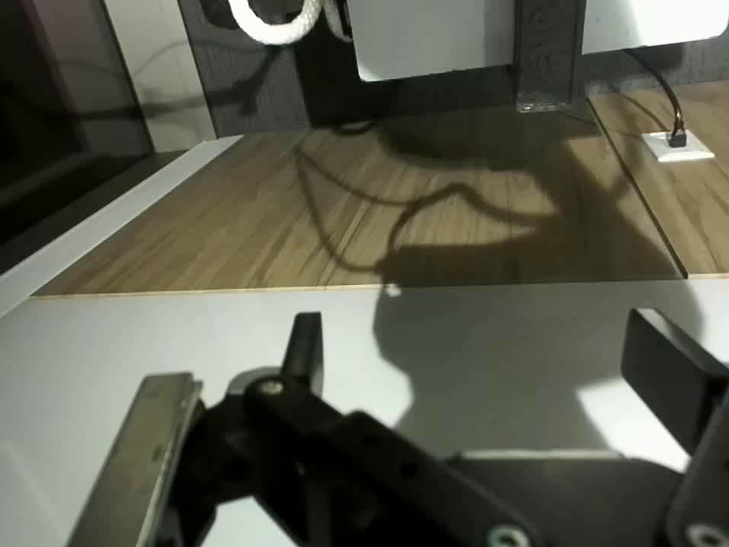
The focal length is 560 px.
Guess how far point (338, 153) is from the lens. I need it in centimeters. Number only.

135.6

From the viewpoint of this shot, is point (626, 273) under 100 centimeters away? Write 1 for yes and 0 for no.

1

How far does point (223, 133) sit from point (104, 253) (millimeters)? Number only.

757

